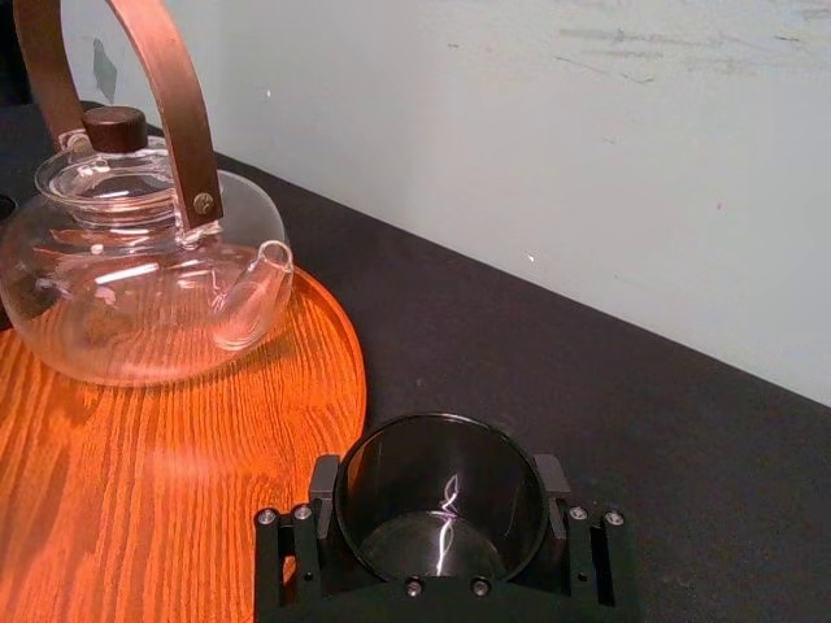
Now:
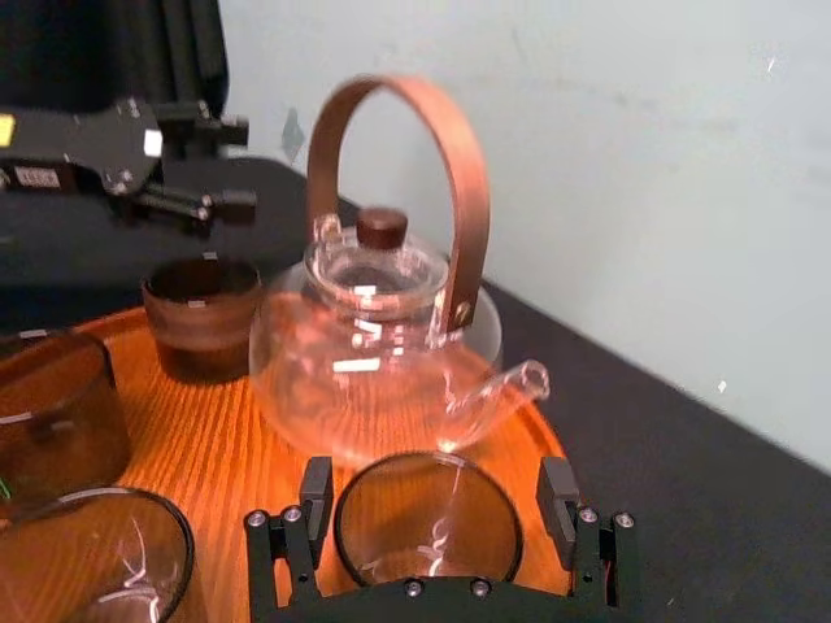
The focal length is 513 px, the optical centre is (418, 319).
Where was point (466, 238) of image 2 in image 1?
[176, 117]
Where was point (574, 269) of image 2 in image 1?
[390, 167]
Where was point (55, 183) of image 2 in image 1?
out of view
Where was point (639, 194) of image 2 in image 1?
[428, 77]
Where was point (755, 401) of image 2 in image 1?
[557, 265]
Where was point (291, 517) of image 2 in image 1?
on the gripper
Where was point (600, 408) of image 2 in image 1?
[416, 294]
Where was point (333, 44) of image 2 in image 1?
out of view
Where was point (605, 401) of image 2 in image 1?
[422, 288]
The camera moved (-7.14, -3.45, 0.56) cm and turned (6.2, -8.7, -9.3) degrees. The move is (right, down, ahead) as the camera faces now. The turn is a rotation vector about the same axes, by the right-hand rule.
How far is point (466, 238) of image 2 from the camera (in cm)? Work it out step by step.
Same point in image 1: (176, 117)
Lens distortion: small
With the camera's turn undone = (176, 117) rotated by (-6.2, 8.7, 9.3) degrees = (300, 160)
Parallax in x = 300 - 466 = -166 px
Pixels from centre = 300 - 418 = -118 px
Depth = (focal length * move right - pixels from centre * move ahead) / parallax = (513 * (-7.14) - (-118) * 0.56) / (-166) = (-3662.82 - (-66.08)) / (-166) = -3596.74 / (-166) = 21.7 cm
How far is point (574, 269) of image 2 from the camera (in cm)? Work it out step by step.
Same point in image 1: (390, 167)
Lens distortion: small
With the camera's turn undone = (390, 167) rotated by (-6.2, 8.7, 9.3) degrees = (488, 229)
Parallax in x = 488 - 574 = -86 px
Pixels from centre = 488 - 418 = 70 px
Depth = (focal length * move right - pixels from centre * move ahead) / parallax = (513 * (-7.14) - 70 * 0.56) / (-86) = (-3662.82 - 39.2) / (-86) = -3702.02 / (-86) = 43.0 cm
